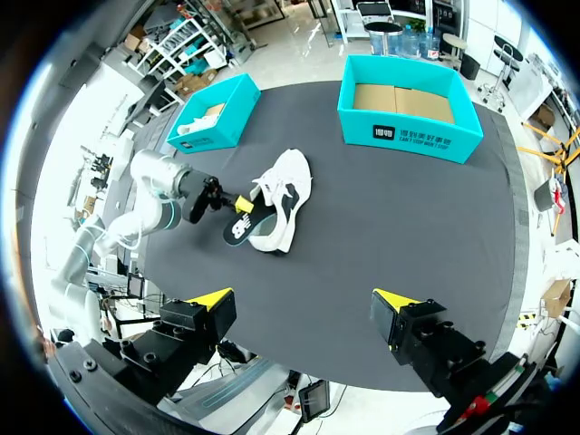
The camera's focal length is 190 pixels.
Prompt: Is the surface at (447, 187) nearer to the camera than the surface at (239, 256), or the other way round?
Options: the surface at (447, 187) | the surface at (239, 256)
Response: the surface at (447, 187)

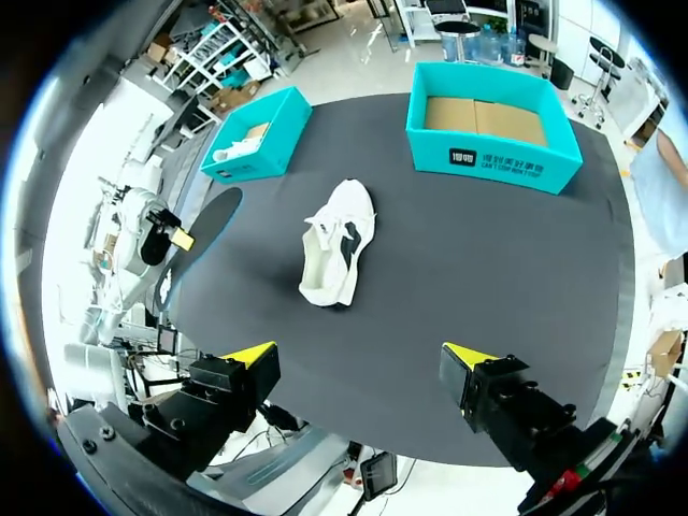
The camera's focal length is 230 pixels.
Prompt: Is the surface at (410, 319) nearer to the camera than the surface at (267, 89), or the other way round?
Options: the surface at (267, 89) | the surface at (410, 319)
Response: the surface at (410, 319)

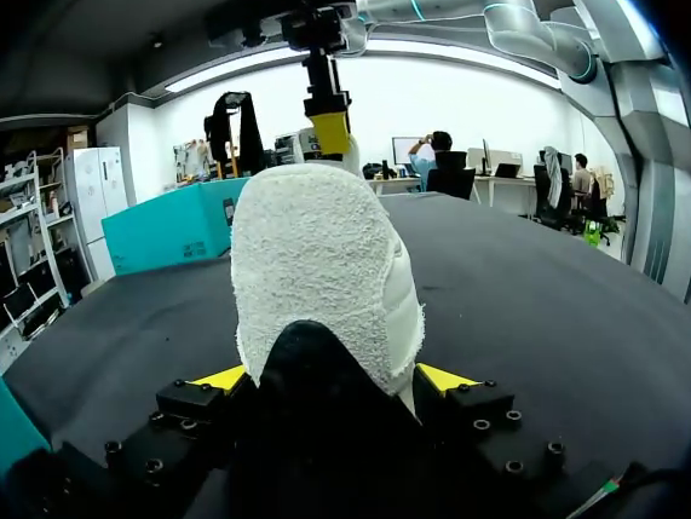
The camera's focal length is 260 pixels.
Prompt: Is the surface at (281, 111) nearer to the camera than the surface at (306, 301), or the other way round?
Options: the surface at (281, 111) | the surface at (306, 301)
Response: the surface at (306, 301)

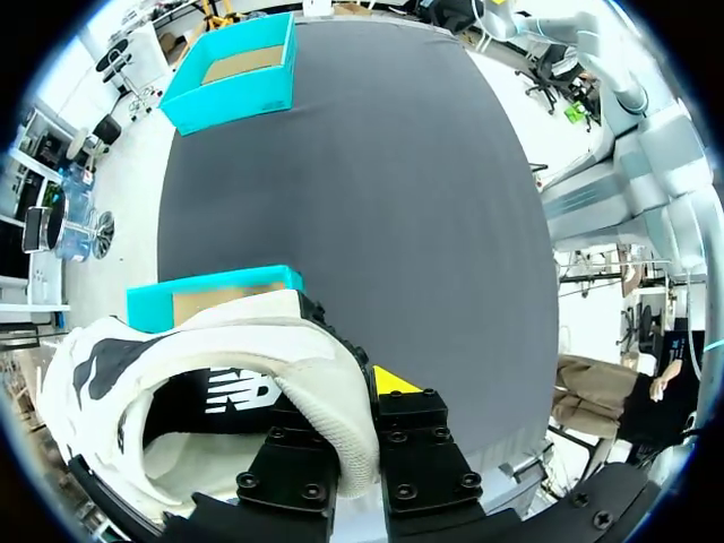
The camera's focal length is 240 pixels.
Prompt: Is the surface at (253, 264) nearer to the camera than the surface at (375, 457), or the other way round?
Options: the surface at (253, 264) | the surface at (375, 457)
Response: the surface at (375, 457)

